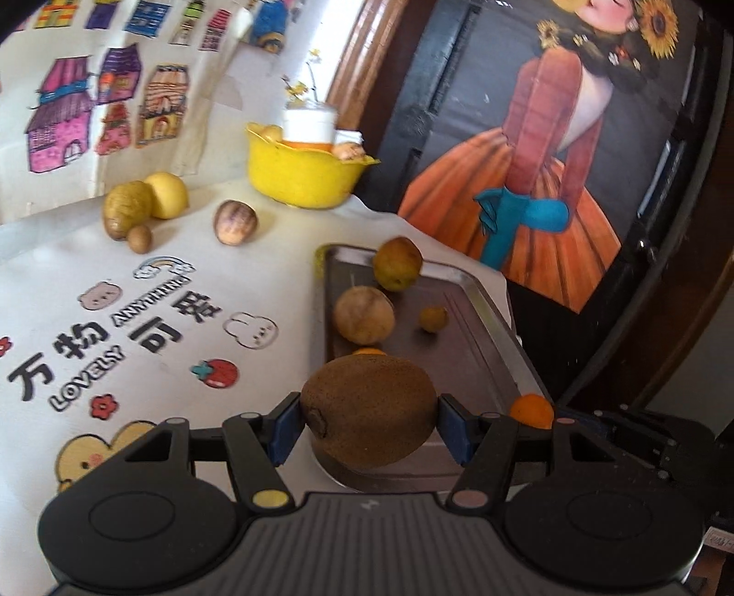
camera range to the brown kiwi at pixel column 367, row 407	0.13 meters
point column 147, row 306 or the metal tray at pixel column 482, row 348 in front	point column 147, row 306
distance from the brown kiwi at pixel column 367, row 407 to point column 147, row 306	0.20 meters
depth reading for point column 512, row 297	0.87 meters
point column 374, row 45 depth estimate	0.45 meters
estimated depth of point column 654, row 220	0.66 meters
